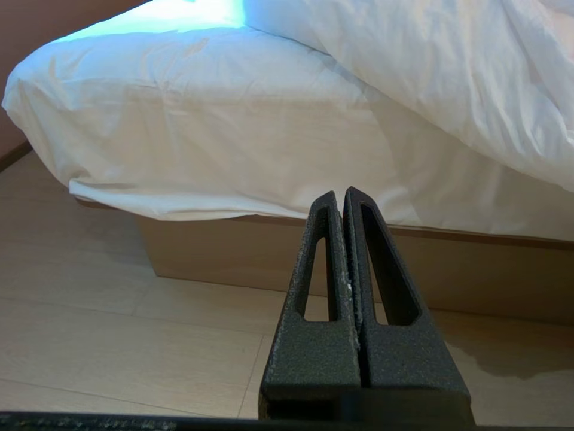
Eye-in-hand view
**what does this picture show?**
it shows a black gripper pointing toward the side of a bed with rumpled white bedding.

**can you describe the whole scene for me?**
a bed with white bedding stands on a light wood-look floor, with a wooden base under the mattress. a dark two-fingered gripper reaches in from the bottom of the view, and a bright bluish glow falls on the bedding at the top.

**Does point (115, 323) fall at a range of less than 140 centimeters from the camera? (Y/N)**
Y.

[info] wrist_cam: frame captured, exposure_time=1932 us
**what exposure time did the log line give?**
the log gave an exposure time of 1932 us.

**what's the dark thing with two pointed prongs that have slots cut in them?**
it's the gripper, with its two fingers close together.

